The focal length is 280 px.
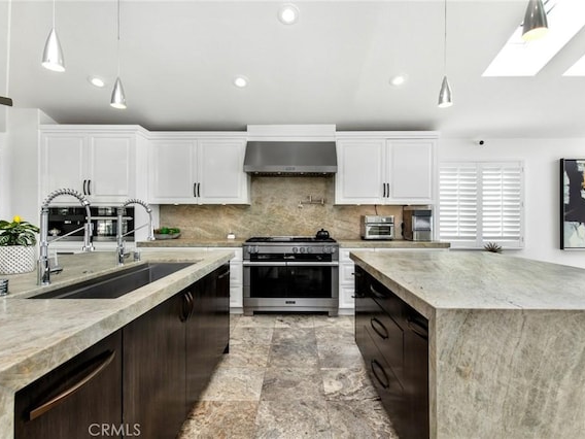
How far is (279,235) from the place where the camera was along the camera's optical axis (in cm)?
411

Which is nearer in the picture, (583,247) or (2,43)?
(2,43)

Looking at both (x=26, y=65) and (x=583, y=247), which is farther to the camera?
(x=583, y=247)

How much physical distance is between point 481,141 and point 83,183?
565 cm

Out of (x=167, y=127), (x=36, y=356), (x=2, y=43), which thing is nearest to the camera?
(x=36, y=356)

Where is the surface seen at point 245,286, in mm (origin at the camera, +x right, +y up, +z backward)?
(-586, -835, -3402)

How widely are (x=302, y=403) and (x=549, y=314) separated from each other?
145 cm

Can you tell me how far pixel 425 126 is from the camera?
3925 mm

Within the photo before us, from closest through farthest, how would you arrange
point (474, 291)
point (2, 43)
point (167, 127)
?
point (474, 291) < point (2, 43) < point (167, 127)

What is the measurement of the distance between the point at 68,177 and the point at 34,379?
3.80 m

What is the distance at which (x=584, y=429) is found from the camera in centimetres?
93

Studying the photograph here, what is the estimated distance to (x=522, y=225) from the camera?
4.36m

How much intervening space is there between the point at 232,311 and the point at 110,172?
92.7 inches

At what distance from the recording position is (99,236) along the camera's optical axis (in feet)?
11.4

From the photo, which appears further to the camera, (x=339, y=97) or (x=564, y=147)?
(x=564, y=147)

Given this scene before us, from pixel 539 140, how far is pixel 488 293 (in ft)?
15.5

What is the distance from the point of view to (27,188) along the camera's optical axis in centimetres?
334

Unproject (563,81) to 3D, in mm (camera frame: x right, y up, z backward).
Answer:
(3088, 1570, -3257)

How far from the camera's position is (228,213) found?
4.12m

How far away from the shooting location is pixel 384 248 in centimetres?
346

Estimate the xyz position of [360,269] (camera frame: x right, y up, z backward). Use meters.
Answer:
(0.56, -0.41, -2.29)

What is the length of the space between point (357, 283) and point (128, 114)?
3.60 meters

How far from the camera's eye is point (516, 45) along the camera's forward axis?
317 centimetres
